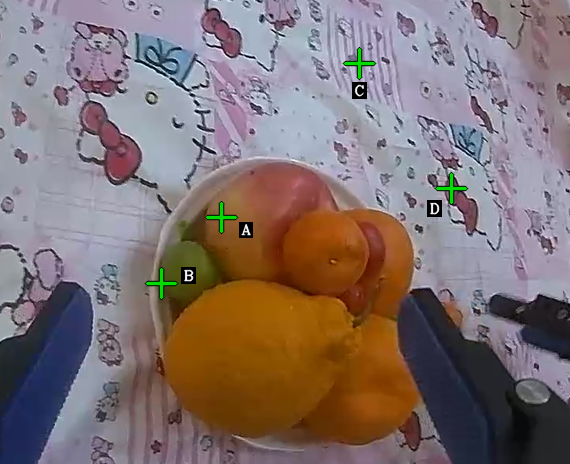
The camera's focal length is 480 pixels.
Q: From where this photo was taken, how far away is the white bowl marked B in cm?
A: Approximately 27 cm.
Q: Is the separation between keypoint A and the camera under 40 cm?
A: yes
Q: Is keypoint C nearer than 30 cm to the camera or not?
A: no
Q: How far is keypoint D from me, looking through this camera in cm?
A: Its depth is about 45 cm.
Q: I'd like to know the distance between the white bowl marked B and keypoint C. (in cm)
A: Close to 31 cm.
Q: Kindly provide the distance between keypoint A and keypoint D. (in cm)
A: Around 27 cm, point to point.
